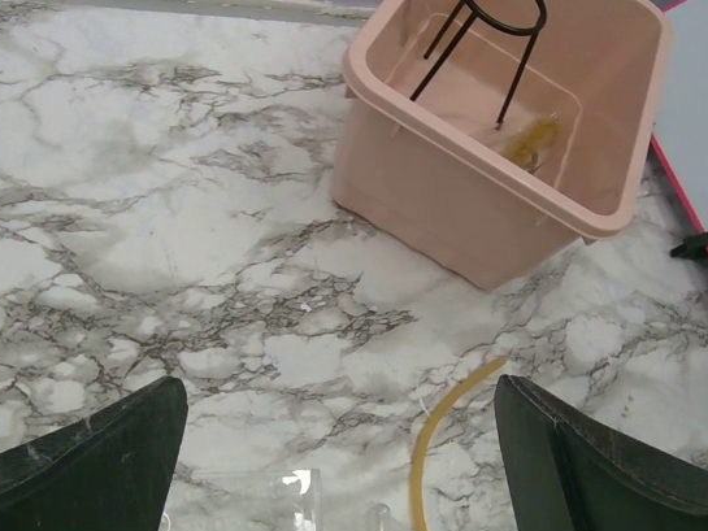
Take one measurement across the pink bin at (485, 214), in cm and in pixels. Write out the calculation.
True span ≈ 21.4 cm
Edges: (346, 122), (646, 152)
Span in the image = √((646 − 346)² + (152 − 122)²) = 301 px
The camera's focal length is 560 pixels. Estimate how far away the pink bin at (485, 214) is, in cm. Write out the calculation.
Depth = focal length × true span / span in the image = 560 × 21.4 / 301 = 39.8 cm
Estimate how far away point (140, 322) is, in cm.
38.3
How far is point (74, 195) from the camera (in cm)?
40.5
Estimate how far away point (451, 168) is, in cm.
37.1
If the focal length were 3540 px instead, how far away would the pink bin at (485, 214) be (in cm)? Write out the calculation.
Depth = focal length × true span / span in the image = 3540 × 21.4 / 301 = 251.7 cm
